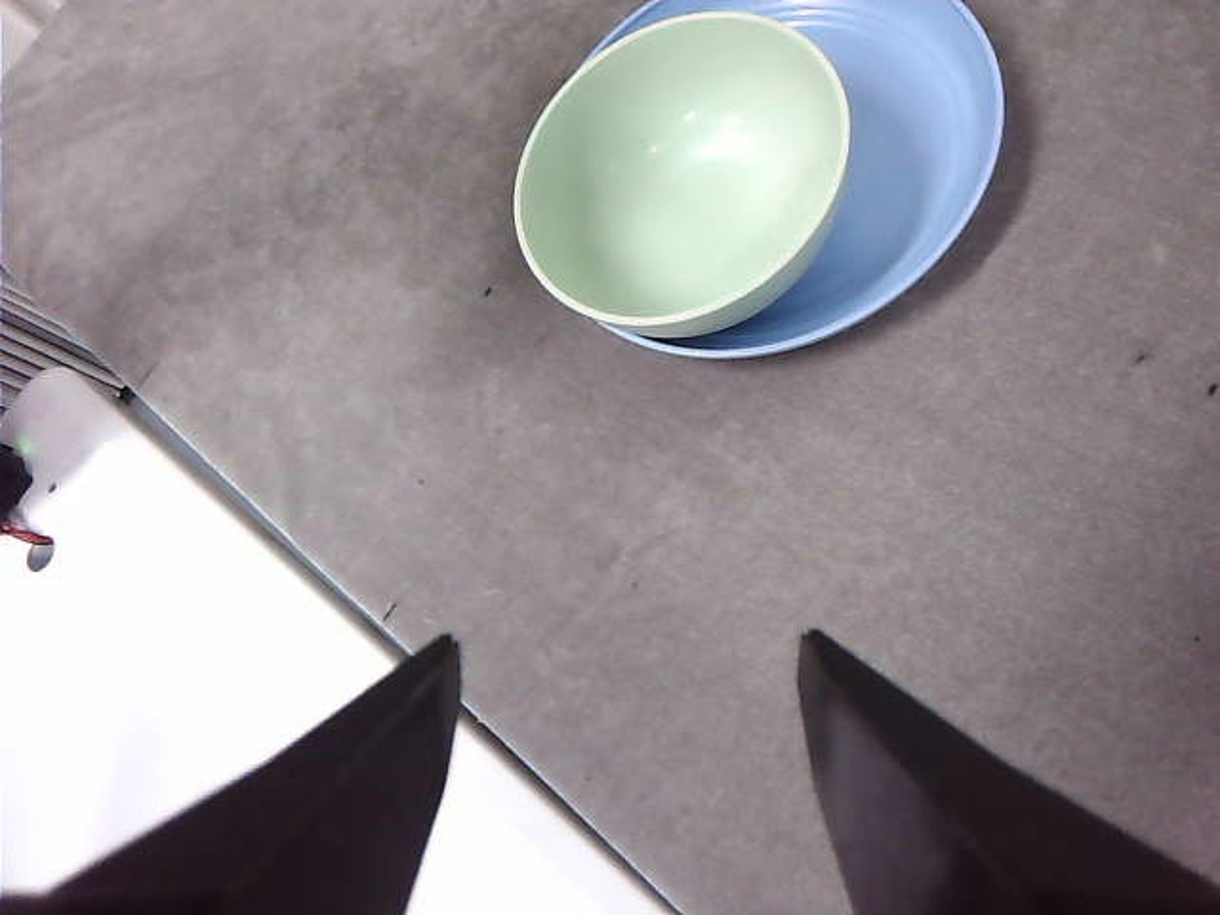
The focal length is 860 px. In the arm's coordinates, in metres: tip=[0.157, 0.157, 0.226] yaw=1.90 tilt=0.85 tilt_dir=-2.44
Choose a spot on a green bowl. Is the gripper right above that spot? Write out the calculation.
Green bowl: pixel (679, 176)
Spot straight below the gripper: (849, 761)
Gap right in the image ~ -0.050 m
Gap up in the image ~ 0.251 m
Image right, in the arm's axes = (cos(yaw), sin(yaw)) = (cos(1.90), sin(1.90)) = (-0.323, 0.946)
Image up, in the arm's axes = (-sin(yaw), cos(yaw)) = (-0.946, -0.323)
Move = gap right * image right + gap up * image up = -0.050 * (-0.323, 0.946) + 0.251 * (-0.946, -0.323) = (-0.221, -0.128) m
New position = tip + move = (0.157, 0.157) + (-0.221, -0.128) = (-0.064, 0.029) m
Distance to move = sqrt((-0.221)**2 + (-0.128)**2) = 0.255 m
Lined up (within 0.02 m)? 0.255 >= 0.02, so no
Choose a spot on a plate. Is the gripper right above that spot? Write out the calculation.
Plate: pixel (917, 65)
Spot straight below the gripper: (849, 761)
Gap right in the image ~ 0.056 m
Gap up in the image ~ 0.279 m
Image right, in the arm's axes = (cos(yaw), sin(yaw)) = (cos(1.90), sin(1.90)) = (-0.323, 0.946)
Image up, in the arm's axes = (-sin(yaw), cos(yaw)) = (-0.946, -0.323)
Move = gap right * image right + gap up * image up = 0.056 * (-0.323, 0.946) + 0.279 * (-0.946, -0.323) = (-0.282, -0.037) m
New position = tip + move = (0.157, 0.157) + (-0.282, -0.037) = (-0.125, 0.120) m
Distance to move = sqrt((-0.282)**2 + (-0.037)**2) = 0.284 m
Lined up (within 0.02 m)? 0.284 >= 0.02, so no
